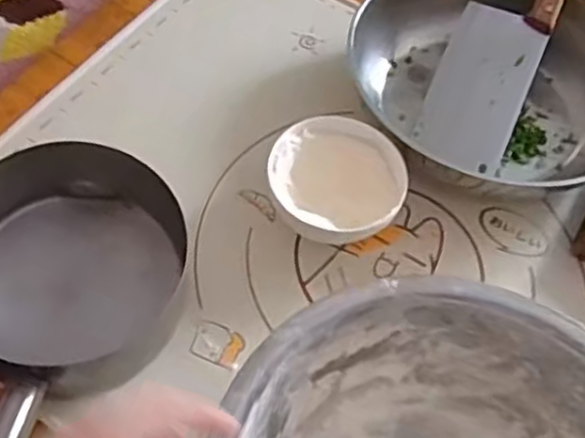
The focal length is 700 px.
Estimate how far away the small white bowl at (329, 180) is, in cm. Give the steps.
Edges: (267, 180), (408, 180)
Actual size ~ 13.6 cm
Apparent size = 408 - 267 = 141 px
Depth = focal length * actual size / apparent size = 700 * 13.6 / 141 = 67.5 cm
